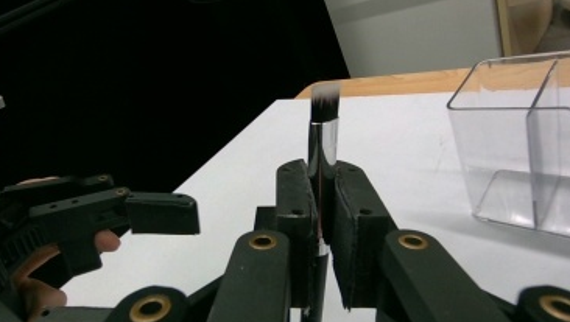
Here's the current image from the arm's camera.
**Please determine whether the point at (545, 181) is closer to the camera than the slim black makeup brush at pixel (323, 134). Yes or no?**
no

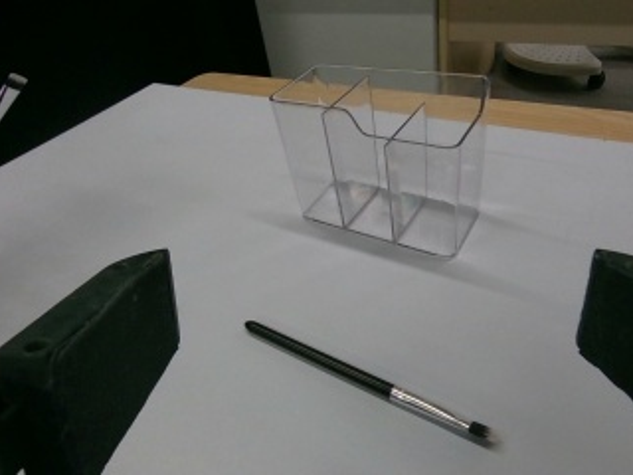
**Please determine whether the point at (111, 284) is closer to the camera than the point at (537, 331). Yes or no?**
yes

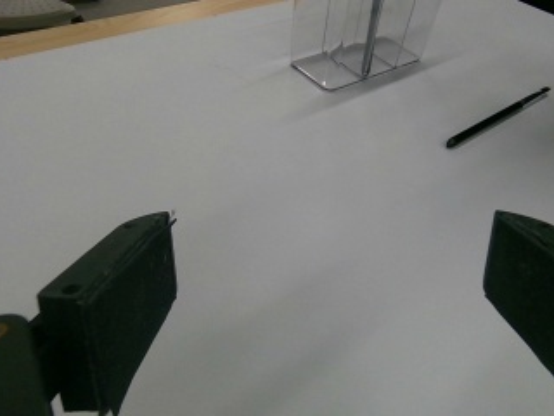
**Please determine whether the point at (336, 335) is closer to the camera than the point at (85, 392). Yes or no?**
no

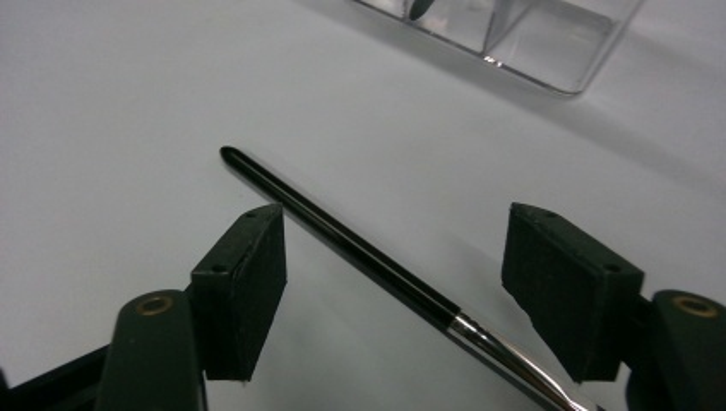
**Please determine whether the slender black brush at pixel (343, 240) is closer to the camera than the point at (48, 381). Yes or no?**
no

